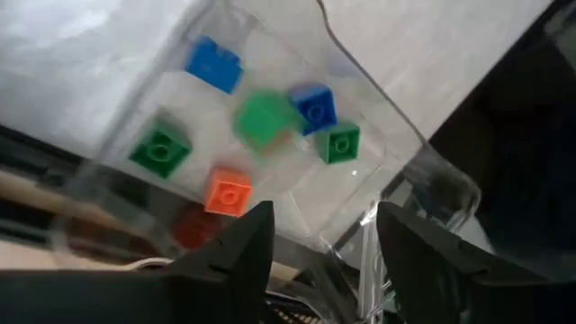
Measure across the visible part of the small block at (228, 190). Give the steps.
Real span ≈ 4.1 cm
Opposite edges: (222, 214), (235, 169)
Apparent span = sqrt((235 - 222)^2 + (214 - 169)^2) = 47 px
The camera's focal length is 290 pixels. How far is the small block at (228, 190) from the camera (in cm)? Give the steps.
Distance = focal length * real span / apparent span = 290 * 4.1 / 47 = 25.3 cm
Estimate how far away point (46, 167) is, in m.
0.192
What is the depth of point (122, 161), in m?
0.226
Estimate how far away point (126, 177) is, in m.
0.231
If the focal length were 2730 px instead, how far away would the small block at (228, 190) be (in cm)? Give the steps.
Distance = focal length * real span / apparent span = 2730 * 4.1 / 47 = 238.1 cm
